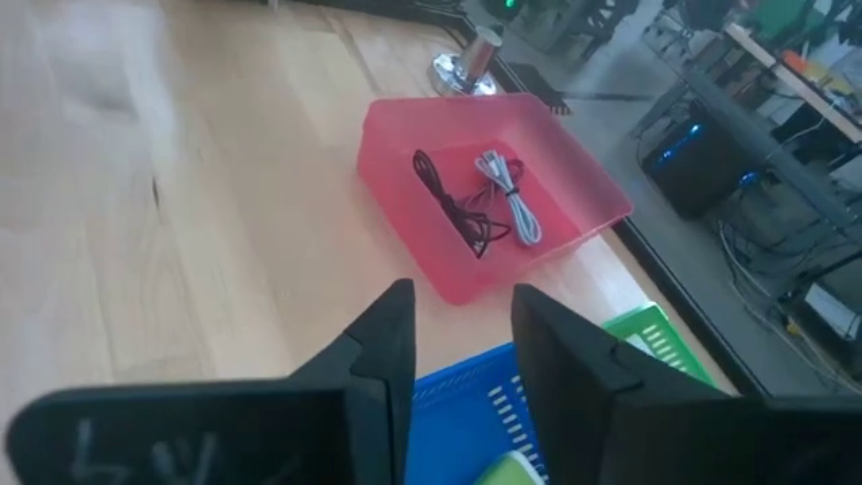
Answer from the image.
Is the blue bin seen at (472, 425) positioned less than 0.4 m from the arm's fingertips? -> yes
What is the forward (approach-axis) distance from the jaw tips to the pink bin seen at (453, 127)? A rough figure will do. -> Around 0.39 m to go.
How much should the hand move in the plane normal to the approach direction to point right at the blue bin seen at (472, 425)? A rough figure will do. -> Shift 0.02 m right and 0.17 m down.
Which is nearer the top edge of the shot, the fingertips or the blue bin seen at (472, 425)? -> The fingertips are closer to the top edge than the blue bin seen at (472, 425).
